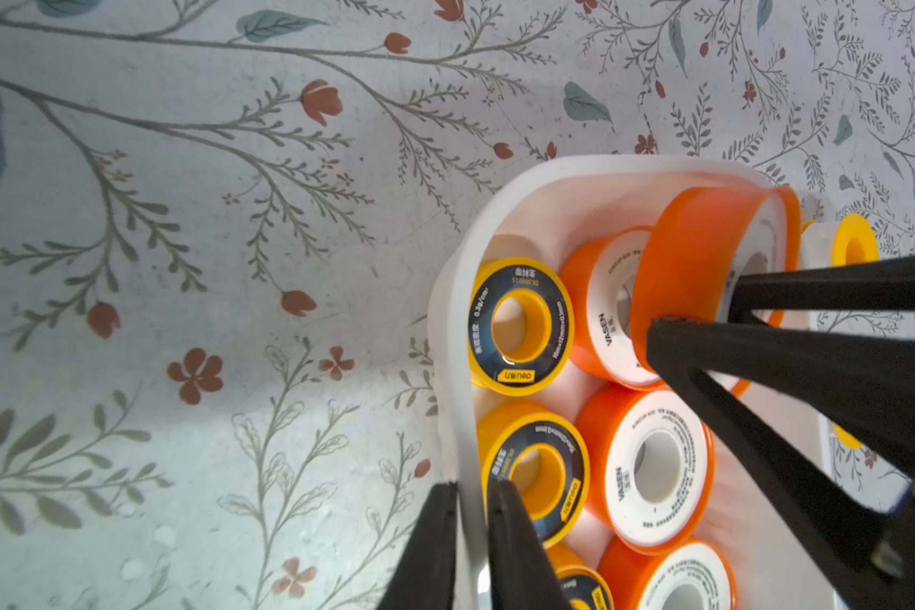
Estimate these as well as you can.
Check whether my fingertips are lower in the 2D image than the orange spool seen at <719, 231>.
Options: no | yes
yes
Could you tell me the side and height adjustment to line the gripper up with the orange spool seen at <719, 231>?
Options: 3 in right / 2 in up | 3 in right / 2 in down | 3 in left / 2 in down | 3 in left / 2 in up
3 in right / 2 in up
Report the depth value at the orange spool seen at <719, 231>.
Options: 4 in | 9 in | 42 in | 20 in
4 in
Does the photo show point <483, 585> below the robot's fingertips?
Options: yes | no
yes
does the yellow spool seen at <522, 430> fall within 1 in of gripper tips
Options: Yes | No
No
